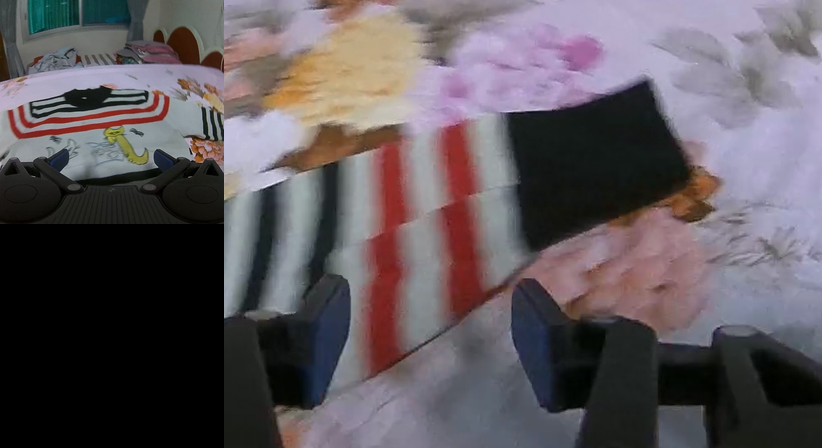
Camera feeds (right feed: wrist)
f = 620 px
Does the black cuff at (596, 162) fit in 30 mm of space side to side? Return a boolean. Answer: False
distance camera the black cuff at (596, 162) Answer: ~267 mm
